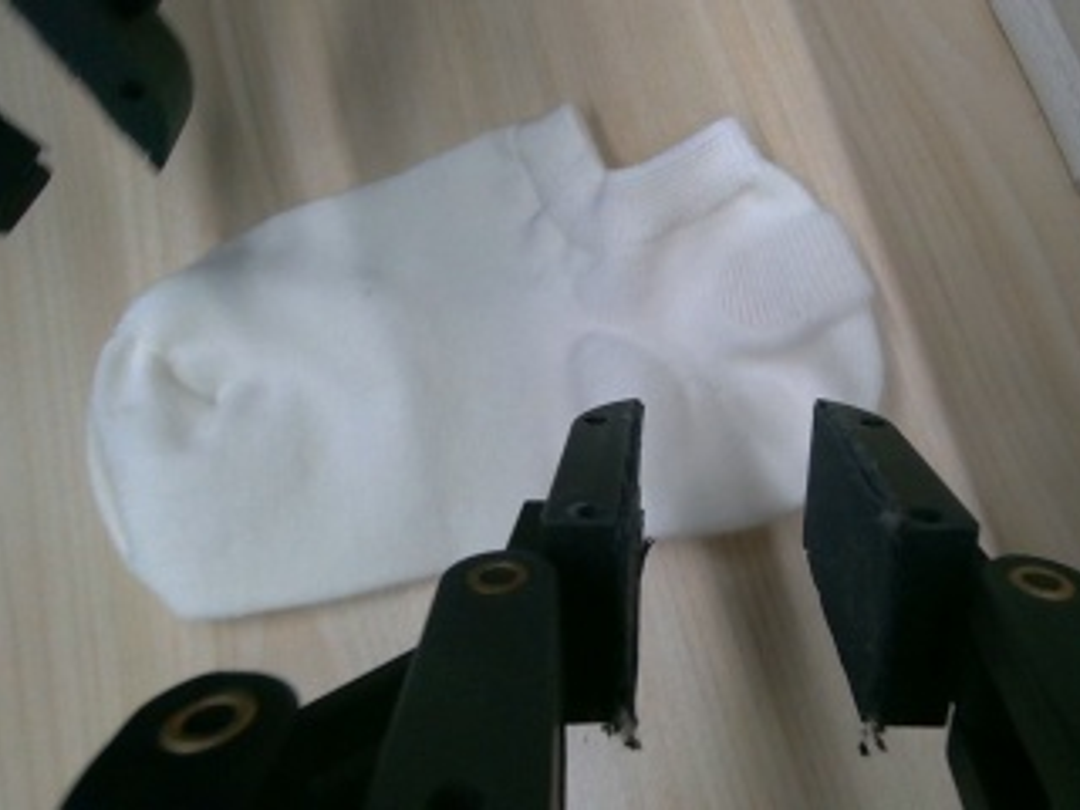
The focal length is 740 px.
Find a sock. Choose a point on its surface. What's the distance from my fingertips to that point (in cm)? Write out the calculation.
Where the fingertips would meet: at (711, 447), depth ≈ 11.2 cm
Sock: at (447, 389), depth ≈ 14.7 cm
Ahead = object depth − fingertip depth = 14.7 − 11.2 = 3.5 cm
Right of the fingertips ≈ -5.0 cm
Down from the fingertips ≈ -1.0 cm
Total distance = √(ahead² + right² + down²) = √(3.5² + (-5.0)² + (-1.0)²) = 6.2 cm
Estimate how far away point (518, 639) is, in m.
0.06
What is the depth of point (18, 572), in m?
0.15
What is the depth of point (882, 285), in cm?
14.1
